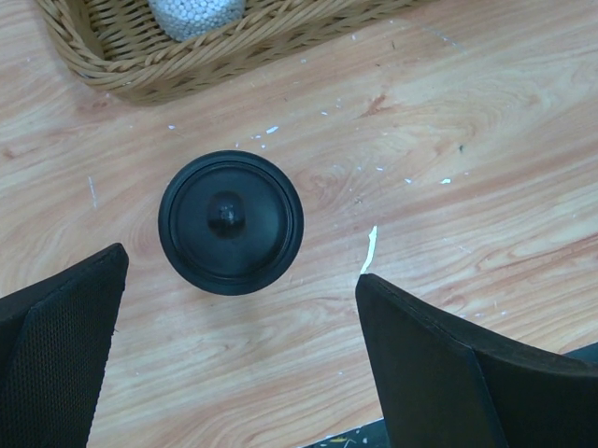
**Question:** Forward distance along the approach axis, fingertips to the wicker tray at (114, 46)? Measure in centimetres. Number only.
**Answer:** 19

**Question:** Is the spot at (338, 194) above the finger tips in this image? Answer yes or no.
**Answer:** yes

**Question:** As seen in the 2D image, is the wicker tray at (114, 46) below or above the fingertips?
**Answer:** above

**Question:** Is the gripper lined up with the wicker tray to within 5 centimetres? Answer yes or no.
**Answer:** no

